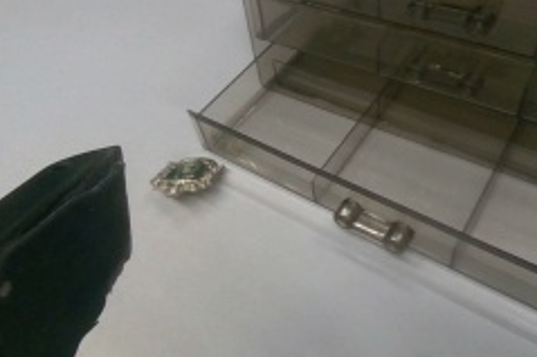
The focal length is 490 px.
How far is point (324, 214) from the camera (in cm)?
24.2
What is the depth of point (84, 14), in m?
0.401
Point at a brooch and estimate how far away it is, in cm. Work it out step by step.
Location: (187, 174)
Opposite edges: (151, 181), (220, 172)
Apparent size = sqrt((220 - 151)^2 + (181 - 172)^2) = 70 px
Physical size ≈ 3.6 cm
Distance = focal length * physical size / apparent size = 490 * 3.6 / 70 = 25.2 cm
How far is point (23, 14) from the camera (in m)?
0.409
